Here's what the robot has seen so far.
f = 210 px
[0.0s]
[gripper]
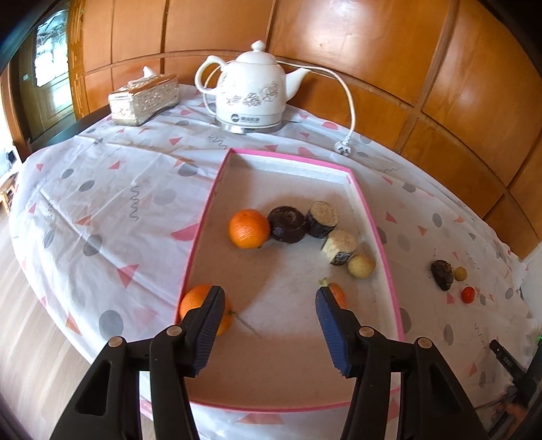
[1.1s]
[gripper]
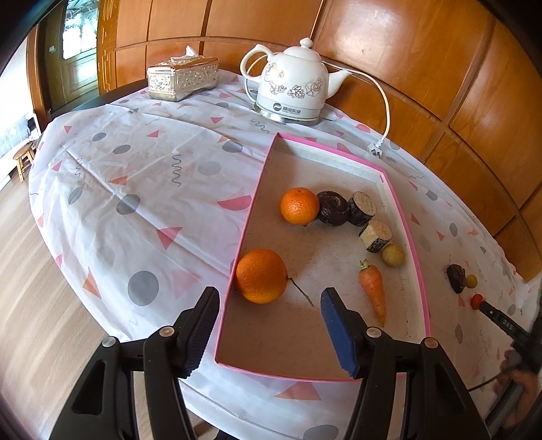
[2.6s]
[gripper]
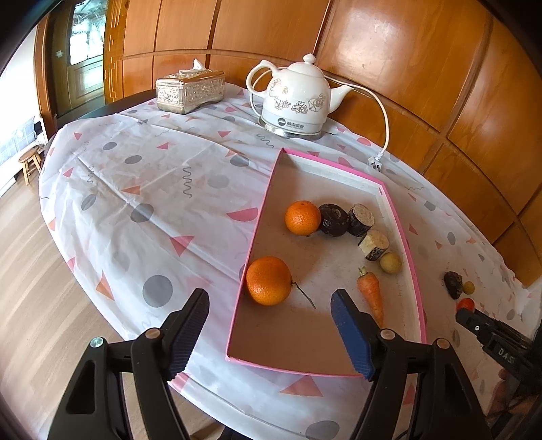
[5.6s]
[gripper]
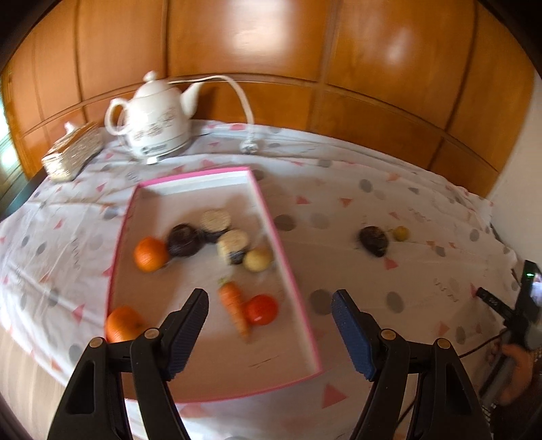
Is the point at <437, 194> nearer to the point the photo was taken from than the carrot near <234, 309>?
Nope
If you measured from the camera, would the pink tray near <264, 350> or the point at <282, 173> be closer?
The pink tray near <264, 350>
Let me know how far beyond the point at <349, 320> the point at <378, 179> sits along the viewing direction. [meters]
0.307 m
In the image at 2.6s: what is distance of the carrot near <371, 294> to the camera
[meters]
0.186 m
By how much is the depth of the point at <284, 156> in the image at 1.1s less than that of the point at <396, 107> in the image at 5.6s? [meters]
0.083 m
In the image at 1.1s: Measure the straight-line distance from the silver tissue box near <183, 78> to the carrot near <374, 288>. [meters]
0.543 m
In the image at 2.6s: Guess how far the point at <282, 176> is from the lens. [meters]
0.299 m
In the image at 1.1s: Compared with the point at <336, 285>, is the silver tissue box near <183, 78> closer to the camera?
Nope
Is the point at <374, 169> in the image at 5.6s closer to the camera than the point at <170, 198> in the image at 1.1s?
Nope
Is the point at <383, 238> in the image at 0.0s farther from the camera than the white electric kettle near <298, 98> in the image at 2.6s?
Nope
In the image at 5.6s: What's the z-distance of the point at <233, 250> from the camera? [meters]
0.215 m
